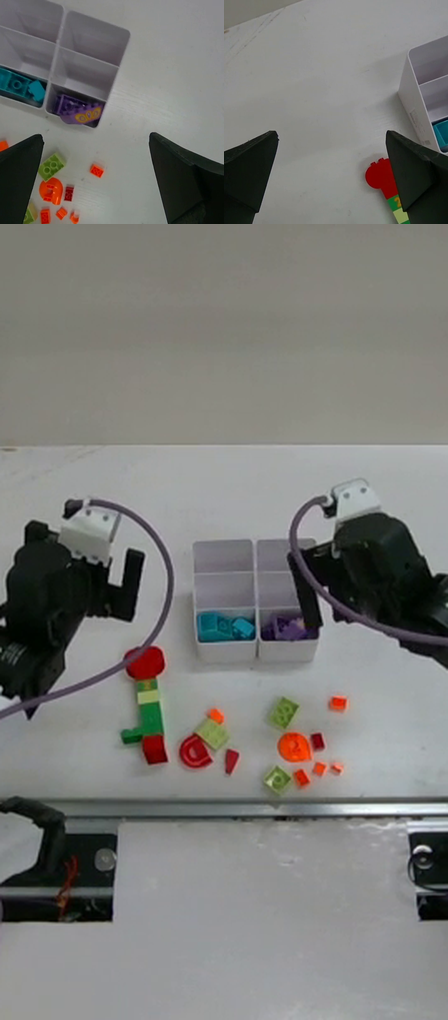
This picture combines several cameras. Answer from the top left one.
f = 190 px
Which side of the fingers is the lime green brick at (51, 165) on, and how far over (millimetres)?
90 mm to the left
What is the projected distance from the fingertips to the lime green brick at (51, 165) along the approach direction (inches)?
2.6 in
